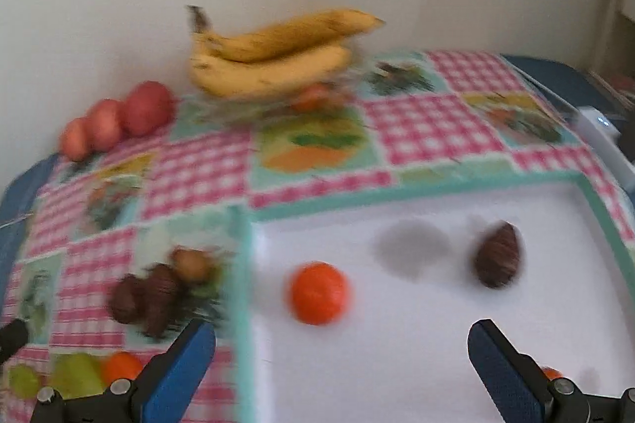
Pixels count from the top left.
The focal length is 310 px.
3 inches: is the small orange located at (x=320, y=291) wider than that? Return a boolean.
False
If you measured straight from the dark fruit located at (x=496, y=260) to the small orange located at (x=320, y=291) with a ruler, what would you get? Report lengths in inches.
Around 4.4 inches
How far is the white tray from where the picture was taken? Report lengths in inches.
Around 6.5 inches
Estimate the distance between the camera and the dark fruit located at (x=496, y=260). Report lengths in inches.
Around 6.9 inches
